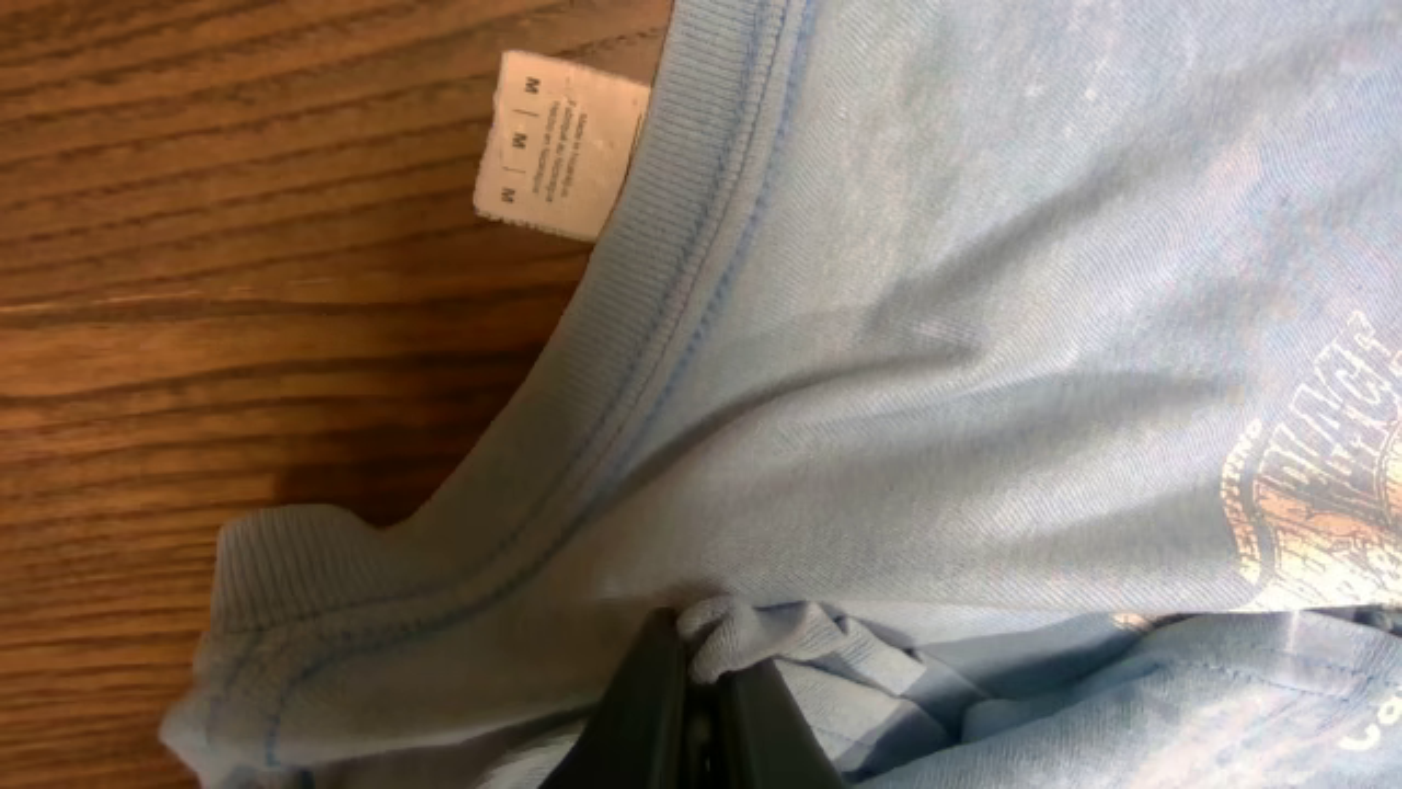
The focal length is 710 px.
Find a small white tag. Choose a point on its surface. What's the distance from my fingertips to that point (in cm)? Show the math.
Where the fingertips would meet: pixel (696, 647), depth ≈ 9.5 cm
Small white tag: pixel (572, 110), depth ≈ 11.4 cm
Ahead = object depth - fingertip depth = 11.4 - 9.5 = 1.9 cm
Right of the fingertips ≈ -2.0 cm
Down from the fingertips ≈ -8.0 cm
Distance = √(ahead² + right² + down²) = √(1.9² + (-2.0)² + (-8.0)²) = 8.5 cm
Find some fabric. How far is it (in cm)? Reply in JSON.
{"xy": [951, 417], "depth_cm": 12.8}
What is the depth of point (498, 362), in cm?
12.1
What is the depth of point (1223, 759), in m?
0.139
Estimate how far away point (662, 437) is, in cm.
12.1
